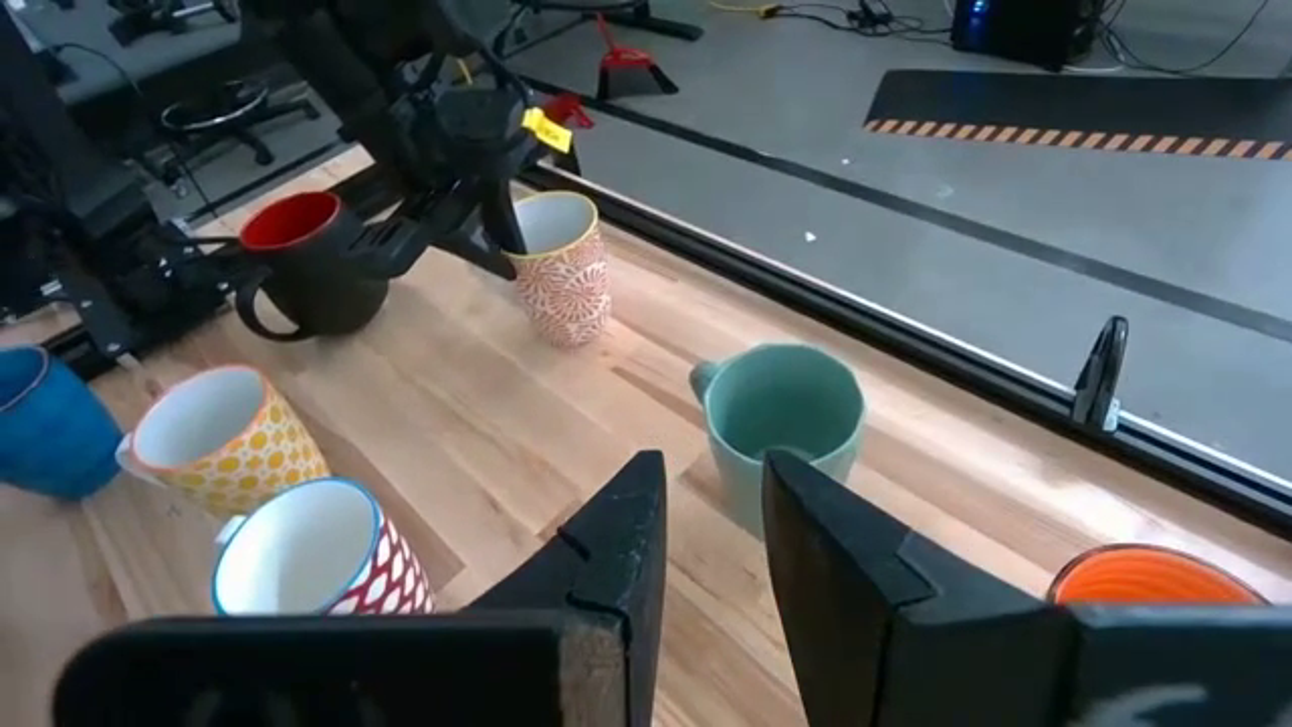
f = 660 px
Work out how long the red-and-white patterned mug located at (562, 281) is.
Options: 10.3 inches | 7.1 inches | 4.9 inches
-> 4.9 inches
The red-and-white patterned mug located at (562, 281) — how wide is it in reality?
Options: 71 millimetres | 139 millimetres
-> 71 millimetres
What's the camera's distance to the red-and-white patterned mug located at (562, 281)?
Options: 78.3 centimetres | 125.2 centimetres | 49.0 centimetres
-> 49.0 centimetres
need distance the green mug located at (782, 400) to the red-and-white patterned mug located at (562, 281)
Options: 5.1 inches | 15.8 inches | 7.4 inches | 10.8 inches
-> 7.4 inches
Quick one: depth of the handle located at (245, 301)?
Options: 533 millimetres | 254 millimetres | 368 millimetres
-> 533 millimetres
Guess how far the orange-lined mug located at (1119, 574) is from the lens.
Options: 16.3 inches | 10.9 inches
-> 10.9 inches
